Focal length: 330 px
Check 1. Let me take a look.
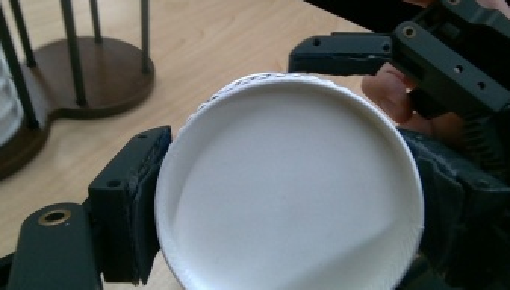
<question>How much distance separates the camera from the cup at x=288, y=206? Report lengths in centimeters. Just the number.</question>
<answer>8.2</answer>
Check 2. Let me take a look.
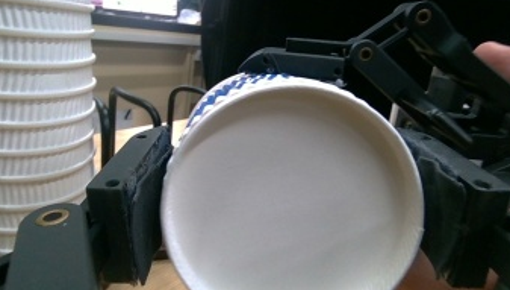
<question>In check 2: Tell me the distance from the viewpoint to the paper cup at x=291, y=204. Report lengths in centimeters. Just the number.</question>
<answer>8.2</answer>
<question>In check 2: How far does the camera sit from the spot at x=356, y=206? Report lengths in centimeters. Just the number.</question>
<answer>8.2</answer>
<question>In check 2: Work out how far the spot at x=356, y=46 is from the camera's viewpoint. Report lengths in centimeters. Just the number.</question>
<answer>12.3</answer>
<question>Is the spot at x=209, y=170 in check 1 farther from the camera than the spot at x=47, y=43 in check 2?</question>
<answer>no</answer>
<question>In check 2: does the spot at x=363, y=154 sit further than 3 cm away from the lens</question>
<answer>yes</answer>
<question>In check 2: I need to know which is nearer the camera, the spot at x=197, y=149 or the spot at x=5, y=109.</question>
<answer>spot at x=197, y=149</answer>
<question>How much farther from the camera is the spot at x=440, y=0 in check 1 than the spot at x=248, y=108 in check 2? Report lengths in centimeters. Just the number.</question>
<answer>5.4</answer>
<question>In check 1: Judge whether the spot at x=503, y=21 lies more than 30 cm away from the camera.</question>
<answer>no</answer>
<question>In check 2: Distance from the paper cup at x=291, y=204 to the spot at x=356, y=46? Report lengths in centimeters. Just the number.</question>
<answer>7.2</answer>
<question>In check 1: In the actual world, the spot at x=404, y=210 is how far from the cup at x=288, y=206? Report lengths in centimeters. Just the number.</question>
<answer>2.8</answer>
